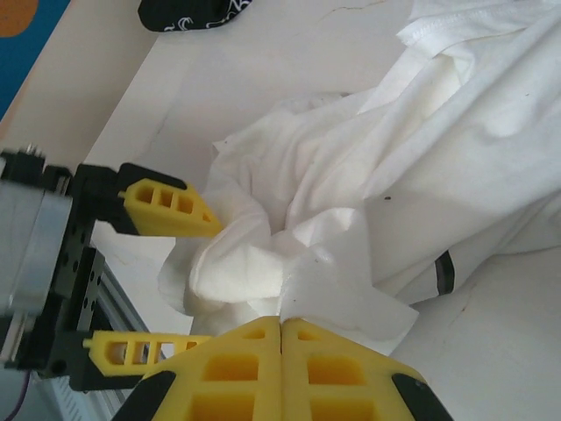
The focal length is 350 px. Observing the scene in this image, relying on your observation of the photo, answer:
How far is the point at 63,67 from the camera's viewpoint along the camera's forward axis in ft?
2.048

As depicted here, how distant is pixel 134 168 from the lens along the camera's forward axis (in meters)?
0.199

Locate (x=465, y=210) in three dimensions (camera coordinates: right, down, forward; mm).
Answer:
(101, 0, 186)

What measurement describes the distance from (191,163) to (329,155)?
0.821ft

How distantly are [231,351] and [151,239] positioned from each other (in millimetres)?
386

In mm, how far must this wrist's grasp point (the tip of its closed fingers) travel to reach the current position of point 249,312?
101

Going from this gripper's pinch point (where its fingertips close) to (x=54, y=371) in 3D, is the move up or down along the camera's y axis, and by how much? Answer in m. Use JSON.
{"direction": "down", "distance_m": 0.041}

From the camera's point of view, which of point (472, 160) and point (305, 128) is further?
point (305, 128)

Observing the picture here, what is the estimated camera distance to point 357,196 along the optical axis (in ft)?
0.694

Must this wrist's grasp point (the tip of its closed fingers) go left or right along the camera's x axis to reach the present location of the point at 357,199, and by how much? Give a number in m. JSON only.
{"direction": "right", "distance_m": 0.046}

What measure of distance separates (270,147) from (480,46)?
0.494 feet

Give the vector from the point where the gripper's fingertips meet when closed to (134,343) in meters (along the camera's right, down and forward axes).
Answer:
(-0.073, 0.032, 0.075)

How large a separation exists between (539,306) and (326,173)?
5.61 inches

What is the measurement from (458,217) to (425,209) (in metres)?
0.018

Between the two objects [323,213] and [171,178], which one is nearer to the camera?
[323,213]

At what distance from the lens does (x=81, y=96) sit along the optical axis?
657mm

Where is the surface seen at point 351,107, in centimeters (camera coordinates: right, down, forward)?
(5.3, -7.6, 25.3)

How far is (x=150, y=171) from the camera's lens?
203 mm

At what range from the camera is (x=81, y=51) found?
0.634 m

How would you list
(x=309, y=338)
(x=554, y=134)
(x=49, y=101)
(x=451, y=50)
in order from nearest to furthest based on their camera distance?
(x=309, y=338) < (x=554, y=134) < (x=451, y=50) < (x=49, y=101)

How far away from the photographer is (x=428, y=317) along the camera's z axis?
0.219 metres

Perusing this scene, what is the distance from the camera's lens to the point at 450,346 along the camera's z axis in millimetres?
206

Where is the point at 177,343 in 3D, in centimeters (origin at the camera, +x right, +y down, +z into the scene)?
(-5.3, 6.9, 17.8)

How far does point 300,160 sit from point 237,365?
0.186 meters

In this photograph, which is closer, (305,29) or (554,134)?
(554,134)

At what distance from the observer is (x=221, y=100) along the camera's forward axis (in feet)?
1.460

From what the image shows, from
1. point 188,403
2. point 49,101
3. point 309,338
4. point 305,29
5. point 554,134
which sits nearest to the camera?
point 188,403
